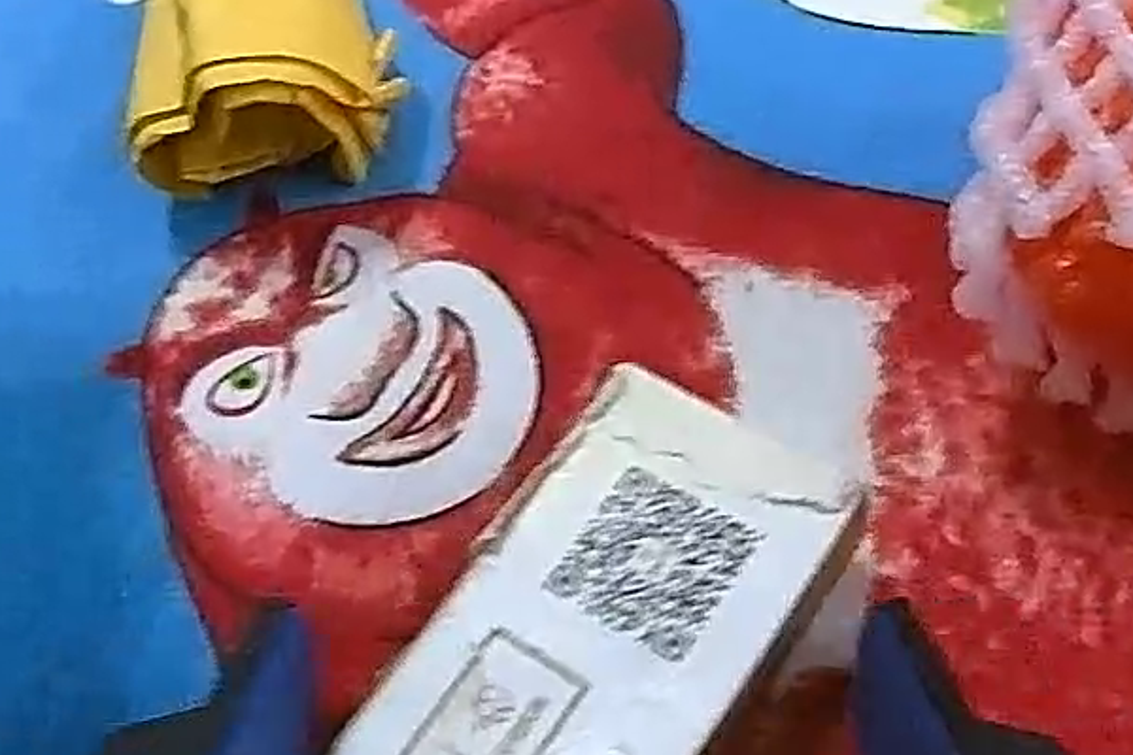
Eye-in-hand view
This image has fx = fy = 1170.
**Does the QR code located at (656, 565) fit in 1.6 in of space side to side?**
Yes

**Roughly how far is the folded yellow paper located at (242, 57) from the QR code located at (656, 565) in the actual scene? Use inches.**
3.6

